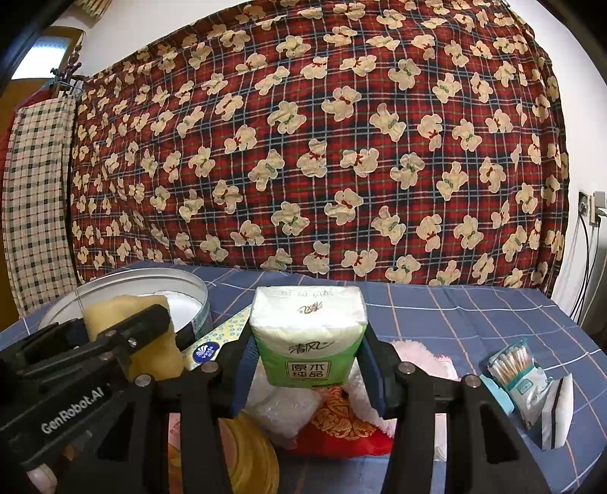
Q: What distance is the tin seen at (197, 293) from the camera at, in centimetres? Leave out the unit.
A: 32.1
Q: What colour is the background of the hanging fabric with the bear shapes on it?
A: The hanging fabric has a mostly red plaid background with dark lines.
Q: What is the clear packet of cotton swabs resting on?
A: The packet of cotton swabs is resting on the checked cloth covering the surface.
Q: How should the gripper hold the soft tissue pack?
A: Gently, by its sides
